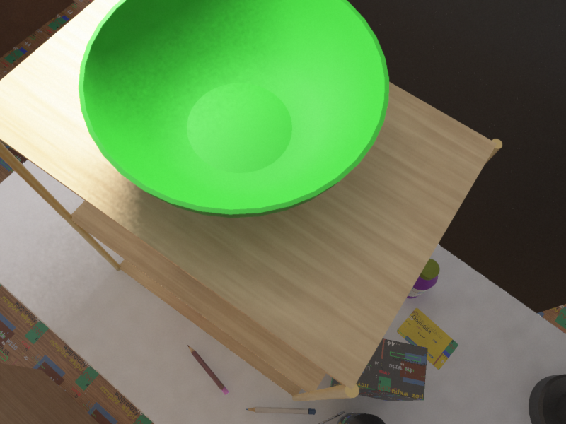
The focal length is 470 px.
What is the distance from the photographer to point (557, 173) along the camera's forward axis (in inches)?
36.76

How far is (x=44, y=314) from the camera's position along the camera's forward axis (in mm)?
736

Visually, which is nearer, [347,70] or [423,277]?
[347,70]

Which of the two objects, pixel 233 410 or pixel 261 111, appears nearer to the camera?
pixel 261 111

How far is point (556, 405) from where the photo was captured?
2.276ft

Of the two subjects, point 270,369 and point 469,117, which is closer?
point 270,369

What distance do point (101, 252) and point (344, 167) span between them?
488 millimetres

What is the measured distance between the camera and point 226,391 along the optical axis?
70.2cm

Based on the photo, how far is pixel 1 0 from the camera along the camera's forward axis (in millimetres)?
1737

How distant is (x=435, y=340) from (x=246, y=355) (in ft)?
0.989

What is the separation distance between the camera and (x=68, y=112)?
0.363 meters

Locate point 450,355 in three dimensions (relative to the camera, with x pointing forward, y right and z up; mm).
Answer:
(747, 265, -227)

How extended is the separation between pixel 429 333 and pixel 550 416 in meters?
0.199

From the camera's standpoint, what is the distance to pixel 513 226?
1144mm

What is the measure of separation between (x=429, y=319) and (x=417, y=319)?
20 millimetres

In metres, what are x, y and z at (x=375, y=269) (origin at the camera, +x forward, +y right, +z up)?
(0.330, 0.065, -0.040)

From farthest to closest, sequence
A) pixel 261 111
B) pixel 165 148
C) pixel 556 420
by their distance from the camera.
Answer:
pixel 556 420
pixel 261 111
pixel 165 148

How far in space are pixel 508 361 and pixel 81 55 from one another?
2.408ft

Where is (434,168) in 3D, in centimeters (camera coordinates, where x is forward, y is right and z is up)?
(36.3, 11.6, 3.3)

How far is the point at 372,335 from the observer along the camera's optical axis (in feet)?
1.027

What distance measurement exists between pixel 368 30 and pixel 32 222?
26.93 inches

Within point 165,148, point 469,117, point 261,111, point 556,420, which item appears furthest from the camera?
point 469,117

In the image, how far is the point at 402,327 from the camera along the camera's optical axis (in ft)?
2.490
